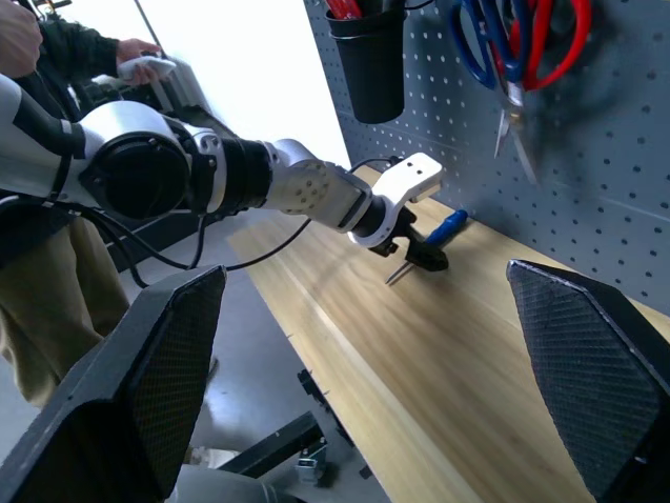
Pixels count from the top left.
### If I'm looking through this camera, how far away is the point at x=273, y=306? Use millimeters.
540 millimeters

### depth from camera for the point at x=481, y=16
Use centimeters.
32.2 centimeters

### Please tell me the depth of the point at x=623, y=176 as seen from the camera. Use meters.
0.350 meters

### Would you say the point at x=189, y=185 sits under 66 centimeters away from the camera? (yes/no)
yes

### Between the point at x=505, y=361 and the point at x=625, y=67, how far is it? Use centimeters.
25.4 centimeters

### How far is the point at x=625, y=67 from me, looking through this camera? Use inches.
11.9 inches

